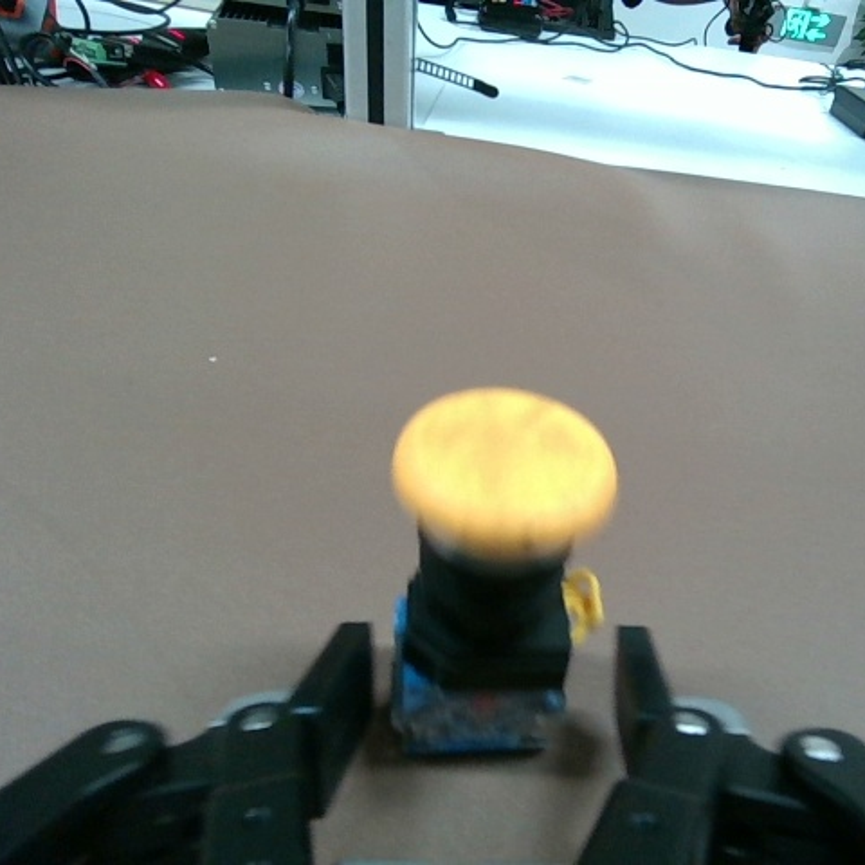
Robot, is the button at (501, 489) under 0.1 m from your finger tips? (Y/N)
Y
